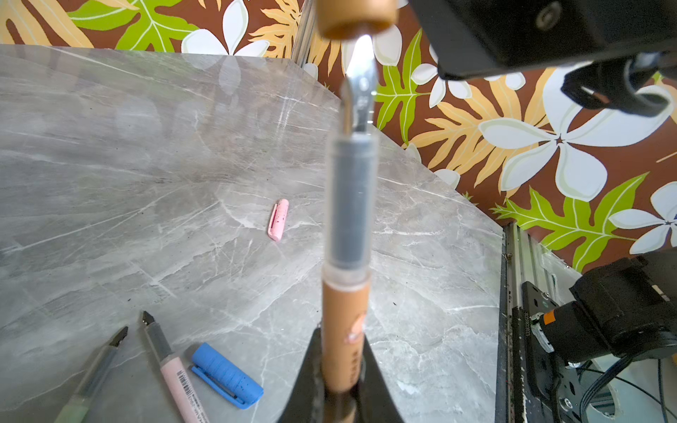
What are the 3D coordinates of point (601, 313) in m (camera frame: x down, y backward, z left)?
(0.115, -0.279, -0.310)

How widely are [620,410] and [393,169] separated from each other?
1.557 feet

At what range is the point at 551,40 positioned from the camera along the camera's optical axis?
0.214ft

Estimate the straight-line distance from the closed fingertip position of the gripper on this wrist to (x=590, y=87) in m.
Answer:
0.14

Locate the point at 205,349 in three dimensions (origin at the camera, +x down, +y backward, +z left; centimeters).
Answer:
(10.0, -17.9, 9.9)

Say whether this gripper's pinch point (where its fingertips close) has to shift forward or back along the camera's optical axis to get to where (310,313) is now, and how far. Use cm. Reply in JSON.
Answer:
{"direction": "forward", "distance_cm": 14.7}

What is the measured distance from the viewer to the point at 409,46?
56.7 centimetres

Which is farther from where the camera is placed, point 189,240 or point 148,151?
point 148,151

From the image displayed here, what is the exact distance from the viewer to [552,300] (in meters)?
0.42

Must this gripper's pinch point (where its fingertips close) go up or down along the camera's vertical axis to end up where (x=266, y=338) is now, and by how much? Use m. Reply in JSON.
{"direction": "down", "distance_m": 0.057}

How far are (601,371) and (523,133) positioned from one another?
0.41 meters

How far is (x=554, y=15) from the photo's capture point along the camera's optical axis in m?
0.06

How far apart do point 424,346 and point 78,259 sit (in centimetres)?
33.5

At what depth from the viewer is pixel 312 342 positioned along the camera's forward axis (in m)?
0.08

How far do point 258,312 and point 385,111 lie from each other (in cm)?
59.2

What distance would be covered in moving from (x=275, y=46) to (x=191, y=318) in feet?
2.16

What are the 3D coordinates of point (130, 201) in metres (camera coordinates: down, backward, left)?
(-0.007, -0.238, 0.207)

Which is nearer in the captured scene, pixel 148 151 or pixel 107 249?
pixel 107 249

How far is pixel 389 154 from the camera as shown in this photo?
55.2cm

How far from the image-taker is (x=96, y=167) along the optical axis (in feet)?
0.80

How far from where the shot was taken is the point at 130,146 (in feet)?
0.91

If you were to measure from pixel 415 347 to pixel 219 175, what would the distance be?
30.6 centimetres

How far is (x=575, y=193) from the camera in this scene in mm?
504

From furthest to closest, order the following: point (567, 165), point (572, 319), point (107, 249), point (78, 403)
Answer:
point (567, 165) → point (572, 319) → point (107, 249) → point (78, 403)

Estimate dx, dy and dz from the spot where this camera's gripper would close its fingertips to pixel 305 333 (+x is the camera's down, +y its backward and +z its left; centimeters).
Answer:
(6.0, -13.3, 3.0)

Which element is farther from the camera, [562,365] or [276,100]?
[276,100]

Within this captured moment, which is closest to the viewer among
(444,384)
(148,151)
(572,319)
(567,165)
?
(444,384)
